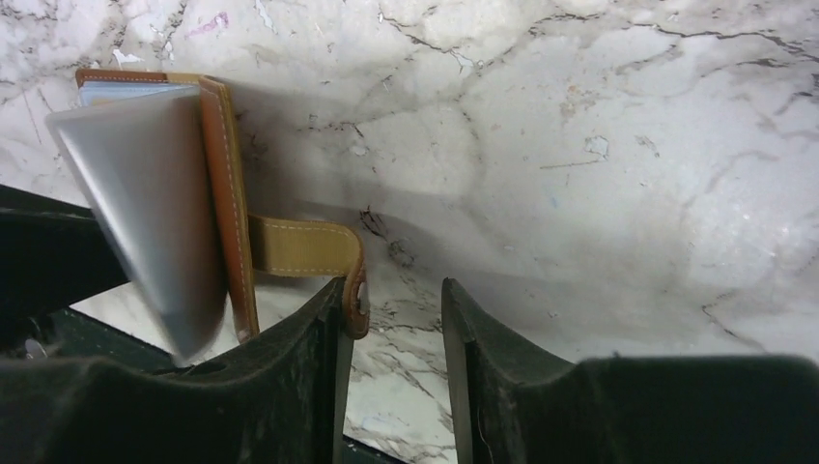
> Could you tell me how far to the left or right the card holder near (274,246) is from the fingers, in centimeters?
4.2 centimetres left
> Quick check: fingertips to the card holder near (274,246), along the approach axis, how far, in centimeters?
approx. 0.7 centimetres
